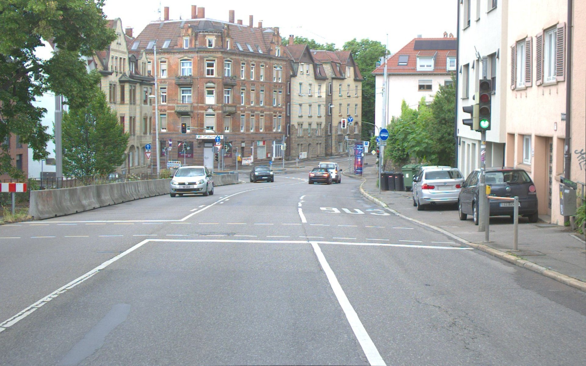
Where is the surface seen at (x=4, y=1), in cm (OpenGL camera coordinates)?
(-939, 579, -3419)

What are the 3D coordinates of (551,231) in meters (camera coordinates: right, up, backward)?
(5.95, -1.17, -23.92)

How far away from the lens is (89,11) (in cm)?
3706

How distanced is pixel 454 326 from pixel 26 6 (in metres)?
27.6

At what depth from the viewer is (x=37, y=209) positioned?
108ft

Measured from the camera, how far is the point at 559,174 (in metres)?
28.0

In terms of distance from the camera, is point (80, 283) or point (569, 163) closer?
point (80, 283)

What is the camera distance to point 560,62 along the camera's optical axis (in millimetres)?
26856

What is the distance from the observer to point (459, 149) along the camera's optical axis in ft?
157

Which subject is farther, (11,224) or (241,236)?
(11,224)

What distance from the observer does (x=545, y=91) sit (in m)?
28.1

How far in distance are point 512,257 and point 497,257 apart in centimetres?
73

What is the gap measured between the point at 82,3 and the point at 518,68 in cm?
1444

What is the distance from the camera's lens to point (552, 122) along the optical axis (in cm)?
2720

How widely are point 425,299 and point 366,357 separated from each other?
3.99 metres

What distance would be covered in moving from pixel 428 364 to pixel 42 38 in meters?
31.1

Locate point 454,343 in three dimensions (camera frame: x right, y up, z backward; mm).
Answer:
(1470, -1468, -9390)

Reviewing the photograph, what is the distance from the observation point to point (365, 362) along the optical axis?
8.28m

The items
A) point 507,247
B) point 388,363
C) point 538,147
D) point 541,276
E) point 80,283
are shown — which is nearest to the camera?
point 388,363

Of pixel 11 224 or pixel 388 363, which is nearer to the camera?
pixel 388 363

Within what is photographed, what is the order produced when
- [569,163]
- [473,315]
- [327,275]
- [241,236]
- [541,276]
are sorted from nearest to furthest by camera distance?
1. [473,315]
2. [327,275]
3. [541,276]
4. [241,236]
5. [569,163]

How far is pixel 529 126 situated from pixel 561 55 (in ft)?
14.0

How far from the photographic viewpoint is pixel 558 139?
26.3 m
